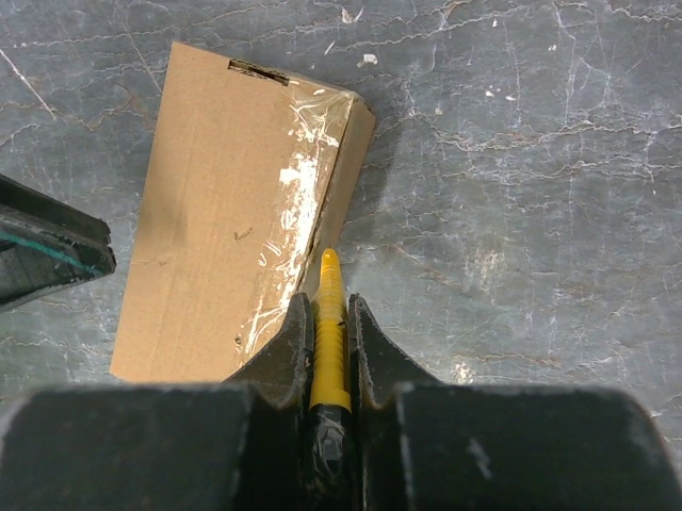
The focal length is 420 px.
How far back from the lens is point column 501, row 210?
8.6 inches
Find the depth of point column 417, row 171.
8.8 inches
Point column 619, row 76 — depth?
7.7 inches
Is point column 403, row 311 at a shallower depth than point column 360, row 302? (Y/N)
N
Estimate the camera's range to point column 90, row 77.
10.2 inches
Compute the depth of point column 366, row 208 in camera coordinates.
9.2 inches
